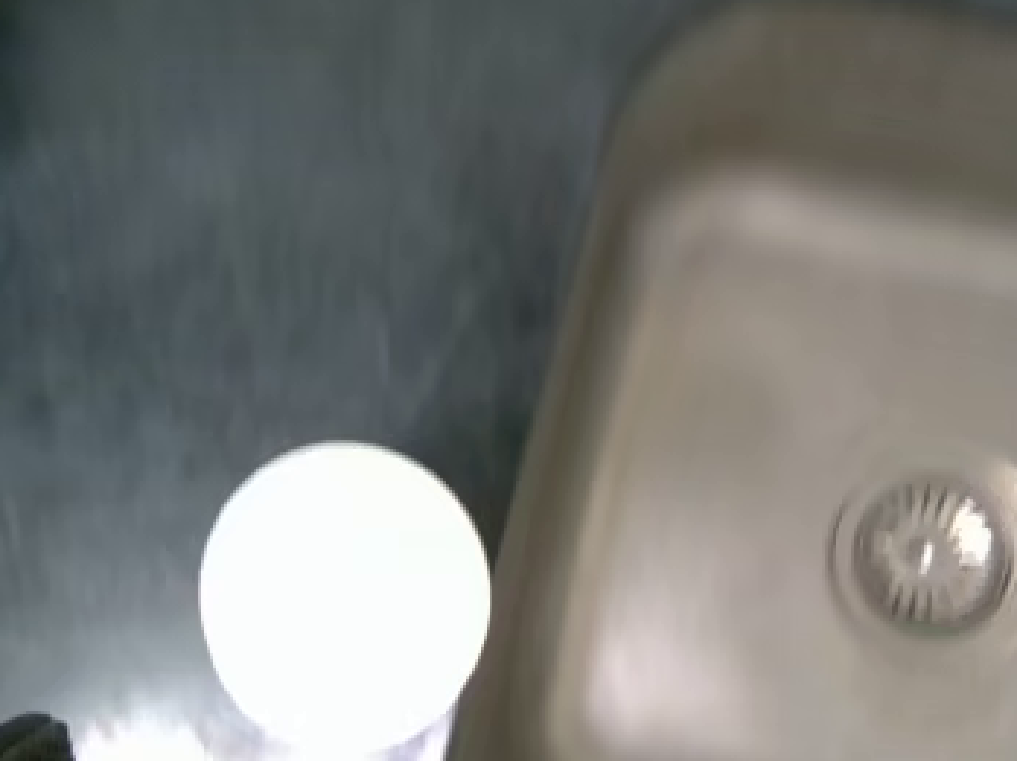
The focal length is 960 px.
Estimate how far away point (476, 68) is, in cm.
32.7
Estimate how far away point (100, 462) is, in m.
0.323
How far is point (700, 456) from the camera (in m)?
0.324
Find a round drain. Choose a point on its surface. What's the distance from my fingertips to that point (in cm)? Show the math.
Where the fingertips would meet: pixel (537, 749), depth: about 9.9 cm
Round drain: pixel (931, 564), depth: about 31.9 cm
Forward = object depth - fingertip depth = 31.9 - 9.9 = 22.0 cm
Right of the fingertips: about 13.2 cm
Down from the fingertips: about 0.6 cm
Total distance = sqrt(forward^2 + right^2 + down^2) = sqrt(22.0^2 + 13.2^2 + 0.6^2) = 25.7 cm
